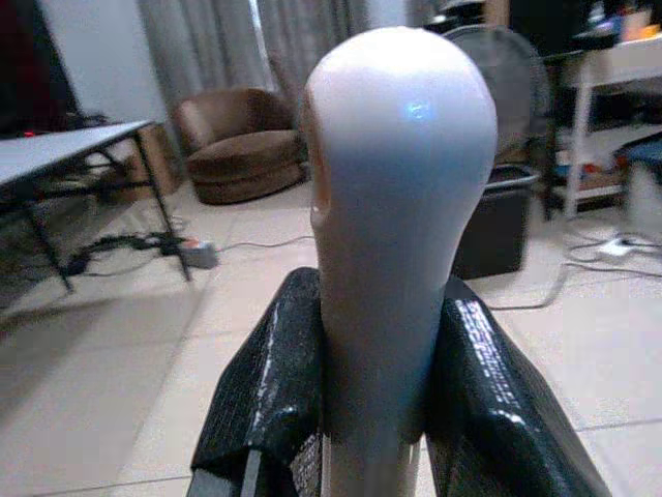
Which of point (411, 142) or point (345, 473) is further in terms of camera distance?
point (345, 473)

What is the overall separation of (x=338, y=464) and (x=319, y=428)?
0.032 metres

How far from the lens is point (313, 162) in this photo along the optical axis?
62 mm

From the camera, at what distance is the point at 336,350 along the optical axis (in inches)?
2.71

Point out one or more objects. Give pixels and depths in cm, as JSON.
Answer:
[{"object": "broom handle", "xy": [398, 186], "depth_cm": 5.7}]

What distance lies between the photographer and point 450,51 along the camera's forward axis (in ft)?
0.209

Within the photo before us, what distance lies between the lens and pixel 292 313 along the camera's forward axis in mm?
67

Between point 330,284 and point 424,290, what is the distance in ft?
0.046

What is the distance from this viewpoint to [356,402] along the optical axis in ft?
0.234

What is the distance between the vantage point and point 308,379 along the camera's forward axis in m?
0.058

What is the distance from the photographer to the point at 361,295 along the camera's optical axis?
0.061 meters

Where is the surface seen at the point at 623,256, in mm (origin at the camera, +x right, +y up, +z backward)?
(888, -27, -1288)

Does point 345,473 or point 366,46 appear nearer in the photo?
point 366,46

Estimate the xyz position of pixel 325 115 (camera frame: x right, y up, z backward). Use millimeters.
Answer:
(-1, 19, -60)

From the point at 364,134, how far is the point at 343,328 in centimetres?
2.9

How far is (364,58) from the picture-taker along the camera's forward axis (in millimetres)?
60

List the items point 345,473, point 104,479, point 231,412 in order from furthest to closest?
1. point 104,479
2. point 345,473
3. point 231,412
